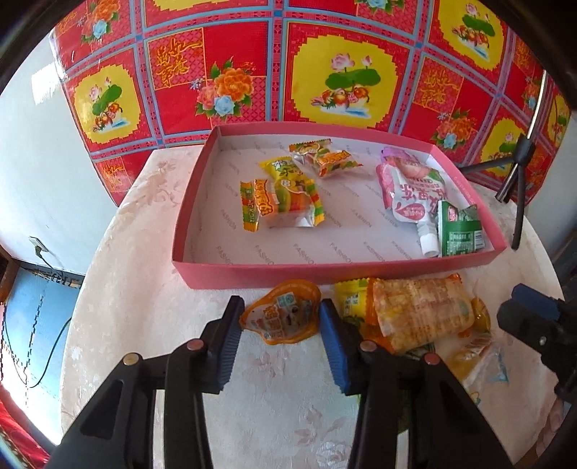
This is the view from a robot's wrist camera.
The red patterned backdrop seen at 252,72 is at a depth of 171 mm.
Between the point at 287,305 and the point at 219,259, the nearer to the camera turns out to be the point at 287,305.
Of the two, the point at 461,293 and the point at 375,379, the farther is the point at 461,293.
